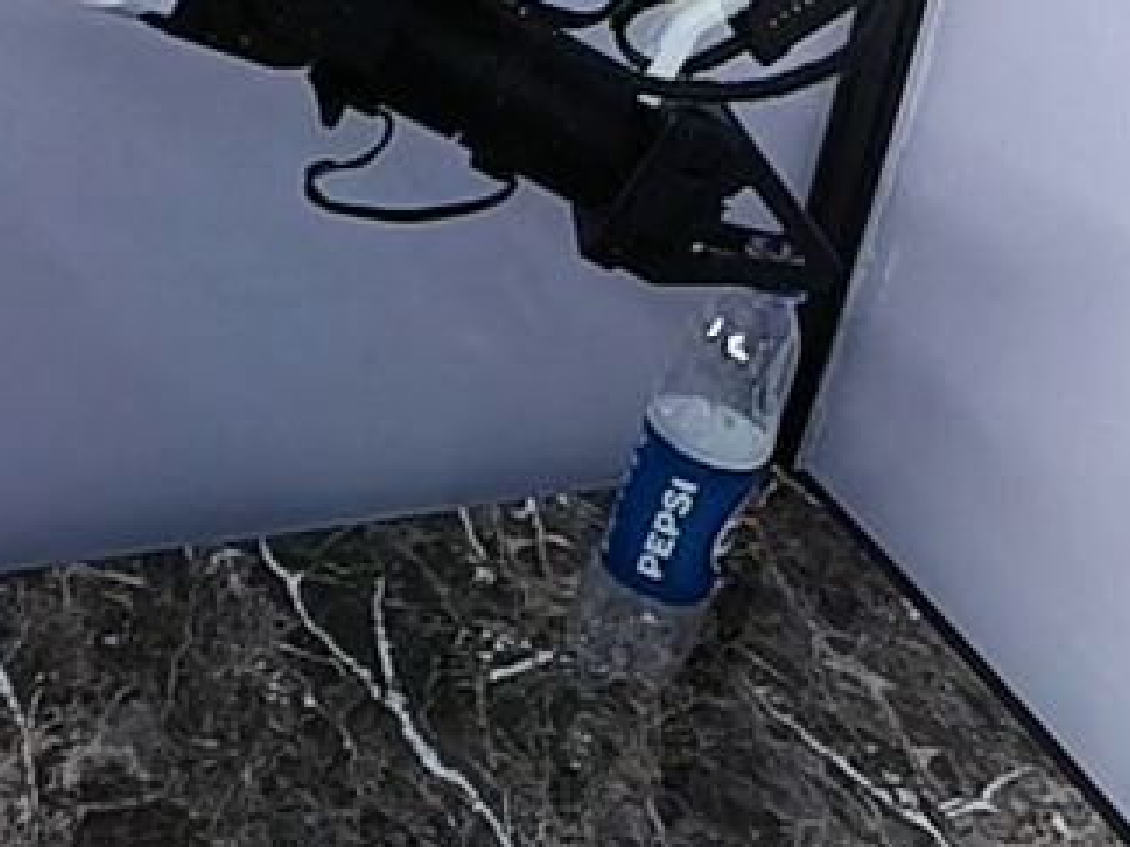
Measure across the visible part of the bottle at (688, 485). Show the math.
Actual size ≈ 5.3 cm
Edge pixels: (634, 464), (745, 507)
Size in pixels = √((745 − 634)² + (507 − 464)²) = 119 px
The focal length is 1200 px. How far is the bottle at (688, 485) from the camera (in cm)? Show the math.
Depth = focal length × actual size / size in pixels = 1200 × 5.3 / 119 = 53.4 cm
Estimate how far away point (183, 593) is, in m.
0.602
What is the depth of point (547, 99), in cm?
39.9
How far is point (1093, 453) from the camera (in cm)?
58.6
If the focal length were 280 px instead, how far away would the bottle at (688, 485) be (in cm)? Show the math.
Depth = focal length × actual size / size in pixels = 280 × 5.3 / 119 = 12.5 cm
